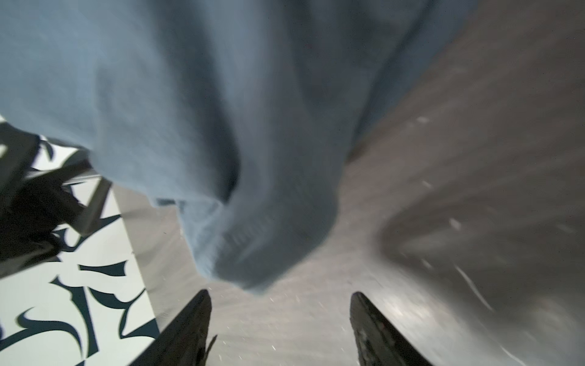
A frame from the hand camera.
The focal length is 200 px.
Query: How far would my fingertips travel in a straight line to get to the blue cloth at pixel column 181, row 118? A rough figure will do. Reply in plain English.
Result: Around 0.08 m to the blue cloth at pixel column 181, row 118.
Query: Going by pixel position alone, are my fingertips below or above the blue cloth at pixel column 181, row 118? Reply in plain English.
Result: In the image, the fingertips are below the blue cloth at pixel column 181, row 118.
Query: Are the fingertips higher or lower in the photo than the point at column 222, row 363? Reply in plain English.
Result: The fingertips are higher in the photo.
